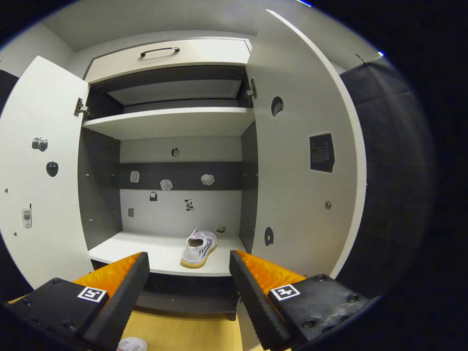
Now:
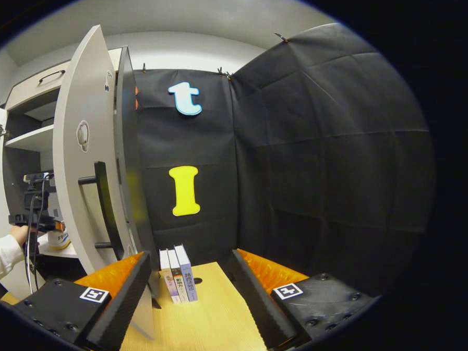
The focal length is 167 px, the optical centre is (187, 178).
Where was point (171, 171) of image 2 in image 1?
hidden
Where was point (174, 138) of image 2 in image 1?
hidden
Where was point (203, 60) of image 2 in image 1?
hidden
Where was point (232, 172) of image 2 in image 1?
hidden
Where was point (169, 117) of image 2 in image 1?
hidden
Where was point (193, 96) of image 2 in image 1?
hidden
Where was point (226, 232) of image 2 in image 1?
hidden
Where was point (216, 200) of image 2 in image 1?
hidden
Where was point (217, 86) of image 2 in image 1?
hidden
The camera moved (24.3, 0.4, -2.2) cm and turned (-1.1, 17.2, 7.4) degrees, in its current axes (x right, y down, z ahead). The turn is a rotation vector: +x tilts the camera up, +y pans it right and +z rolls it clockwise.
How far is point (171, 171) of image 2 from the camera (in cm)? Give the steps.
Same point in image 1: hidden, so can't triangulate
Depth by eye ≈ 95.4 cm
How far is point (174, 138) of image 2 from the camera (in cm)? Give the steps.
Same point in image 1: hidden, so can't triangulate
Depth by eye ≈ 95.0 cm
